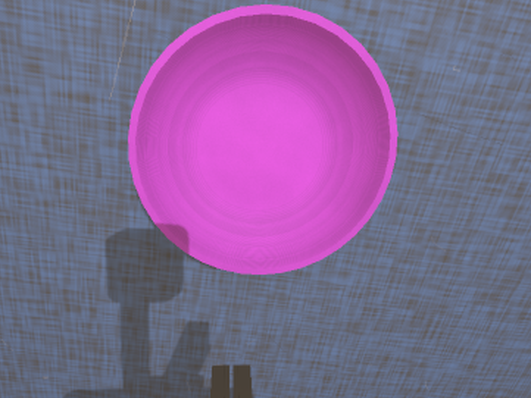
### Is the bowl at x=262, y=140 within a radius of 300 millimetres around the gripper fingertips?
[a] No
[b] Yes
[b]

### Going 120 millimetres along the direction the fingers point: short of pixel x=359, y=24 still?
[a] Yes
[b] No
[b]

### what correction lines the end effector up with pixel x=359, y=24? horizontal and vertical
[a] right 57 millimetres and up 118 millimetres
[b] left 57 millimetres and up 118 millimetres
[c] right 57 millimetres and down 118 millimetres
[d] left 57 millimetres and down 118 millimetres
[a]

